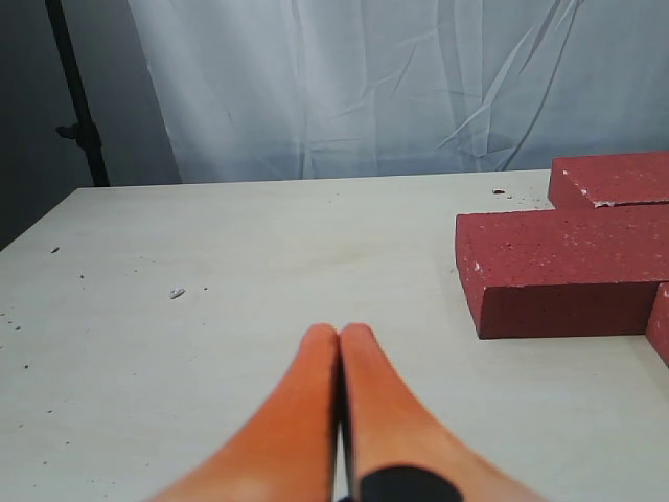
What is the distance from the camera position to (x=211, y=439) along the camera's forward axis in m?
0.341

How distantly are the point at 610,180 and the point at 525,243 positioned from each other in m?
0.163

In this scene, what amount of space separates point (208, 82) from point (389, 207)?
12.36 inches

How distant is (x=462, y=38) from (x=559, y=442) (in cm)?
51.4

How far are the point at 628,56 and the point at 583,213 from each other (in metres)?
0.326

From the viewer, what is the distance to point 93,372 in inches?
15.95

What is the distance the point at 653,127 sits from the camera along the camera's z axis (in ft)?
2.324

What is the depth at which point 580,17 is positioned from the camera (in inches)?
25.58

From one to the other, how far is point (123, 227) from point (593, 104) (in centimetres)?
62.9

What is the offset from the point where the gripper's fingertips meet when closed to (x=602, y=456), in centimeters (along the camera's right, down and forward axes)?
(15.9, 10.4, 19.0)

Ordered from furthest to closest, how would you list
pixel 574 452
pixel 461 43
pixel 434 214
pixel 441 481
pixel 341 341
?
pixel 461 43
pixel 434 214
pixel 574 452
pixel 341 341
pixel 441 481

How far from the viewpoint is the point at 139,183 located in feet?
2.639

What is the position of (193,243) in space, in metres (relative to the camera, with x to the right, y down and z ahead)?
(-0.155, 0.017, 0.574)

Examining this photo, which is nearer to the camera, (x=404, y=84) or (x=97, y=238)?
(x=97, y=238)

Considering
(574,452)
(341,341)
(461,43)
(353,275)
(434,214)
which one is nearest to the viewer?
(341,341)

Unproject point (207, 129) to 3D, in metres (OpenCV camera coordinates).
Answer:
(-0.182, -0.143, 0.749)

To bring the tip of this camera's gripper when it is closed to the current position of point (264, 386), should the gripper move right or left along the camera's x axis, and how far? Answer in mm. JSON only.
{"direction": "left", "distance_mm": 51}

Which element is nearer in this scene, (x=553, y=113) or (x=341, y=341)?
(x=341, y=341)

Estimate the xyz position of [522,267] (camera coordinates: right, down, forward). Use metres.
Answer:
(0.147, 0.031, 0.402)

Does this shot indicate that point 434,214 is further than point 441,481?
Yes

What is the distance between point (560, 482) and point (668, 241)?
0.232m

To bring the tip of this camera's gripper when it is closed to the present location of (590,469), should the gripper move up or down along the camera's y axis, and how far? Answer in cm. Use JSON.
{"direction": "down", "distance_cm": 10.8}

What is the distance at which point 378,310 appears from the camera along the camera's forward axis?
0.445 meters

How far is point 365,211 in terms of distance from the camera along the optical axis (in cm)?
61.1

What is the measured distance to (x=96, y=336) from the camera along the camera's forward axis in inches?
17.46

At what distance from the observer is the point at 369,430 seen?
2.93 inches

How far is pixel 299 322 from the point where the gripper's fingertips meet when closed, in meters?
0.324
